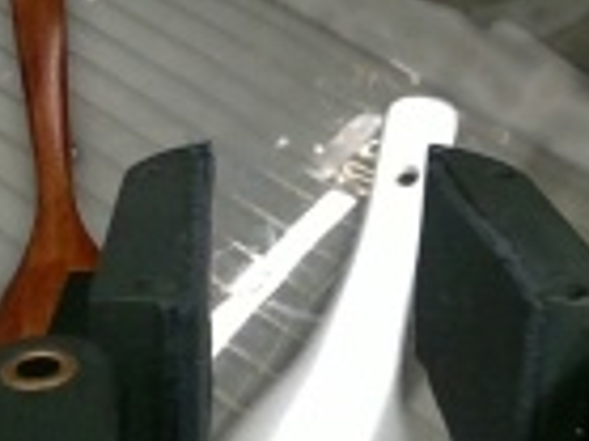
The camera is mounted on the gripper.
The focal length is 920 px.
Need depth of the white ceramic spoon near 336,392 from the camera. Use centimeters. About 17.8 cm from the camera.
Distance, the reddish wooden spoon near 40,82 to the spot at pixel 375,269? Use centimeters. 9.8 cm
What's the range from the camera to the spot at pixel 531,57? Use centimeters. 21.4 cm from the camera.
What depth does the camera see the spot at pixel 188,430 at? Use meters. The depth is 0.080 m.
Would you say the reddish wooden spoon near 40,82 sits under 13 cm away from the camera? No
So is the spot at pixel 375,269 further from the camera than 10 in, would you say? No
